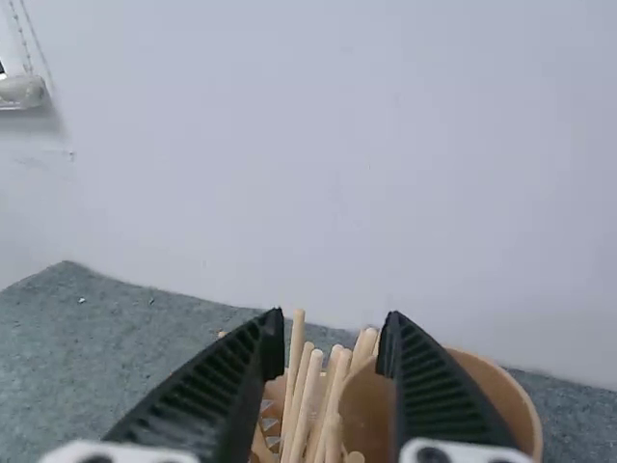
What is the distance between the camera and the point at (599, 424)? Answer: approximately 38.4 cm
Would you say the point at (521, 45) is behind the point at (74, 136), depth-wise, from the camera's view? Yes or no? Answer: no
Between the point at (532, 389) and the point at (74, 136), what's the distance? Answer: approximately 59.9 cm
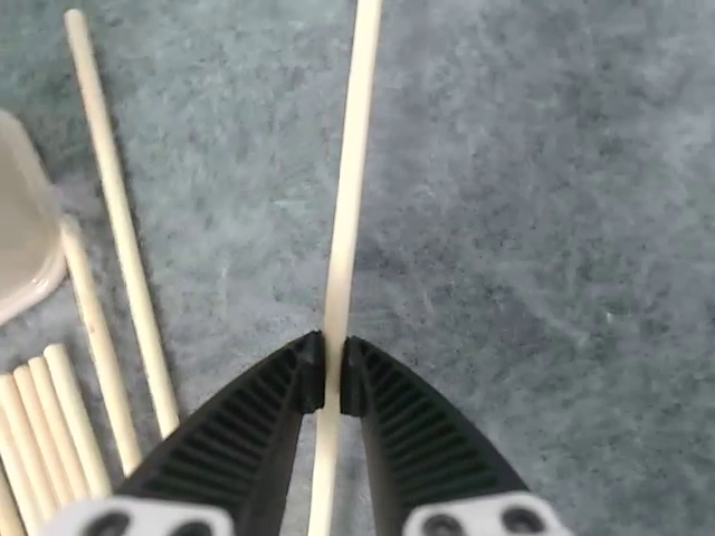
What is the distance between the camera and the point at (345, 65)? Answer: approximately 16.0 cm
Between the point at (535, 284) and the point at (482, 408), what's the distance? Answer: approximately 3.8 cm
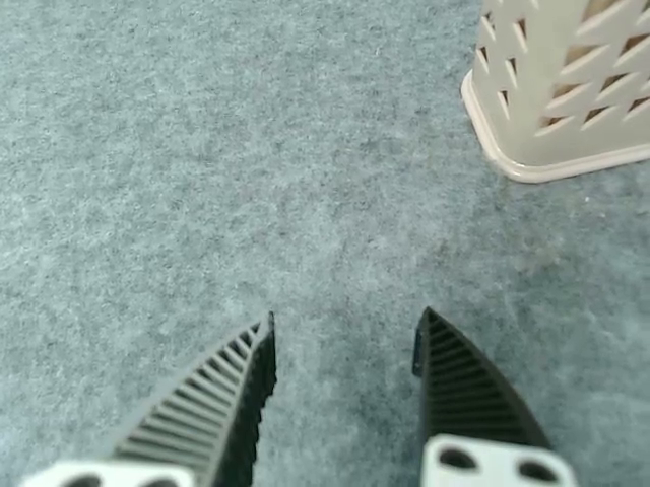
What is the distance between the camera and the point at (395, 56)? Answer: approximately 21.7 cm
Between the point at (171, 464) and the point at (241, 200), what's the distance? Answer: approximately 13.4 cm
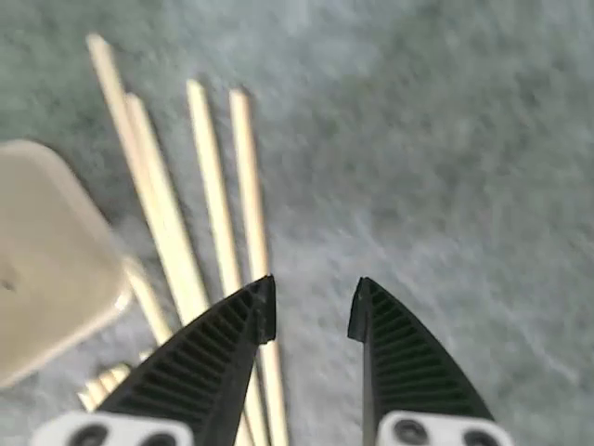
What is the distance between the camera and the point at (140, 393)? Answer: approximately 8.3 cm
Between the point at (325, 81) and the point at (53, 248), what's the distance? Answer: approximately 12.1 cm
